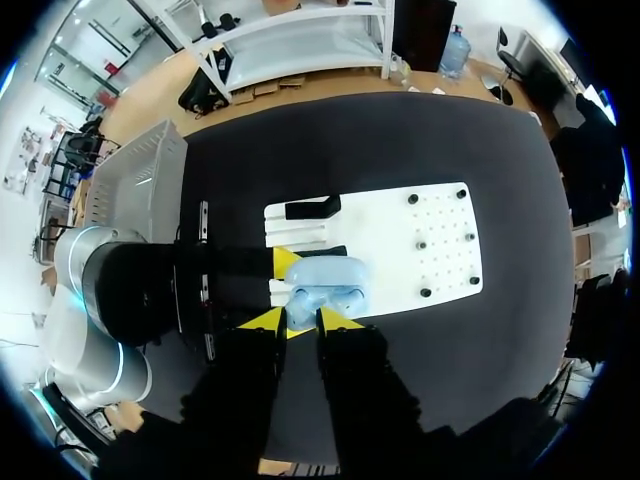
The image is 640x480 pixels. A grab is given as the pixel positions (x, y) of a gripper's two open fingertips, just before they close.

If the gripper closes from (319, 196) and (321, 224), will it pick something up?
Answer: Yes

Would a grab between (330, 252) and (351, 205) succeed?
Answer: No

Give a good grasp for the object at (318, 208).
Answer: [[312, 196], [316, 228]]

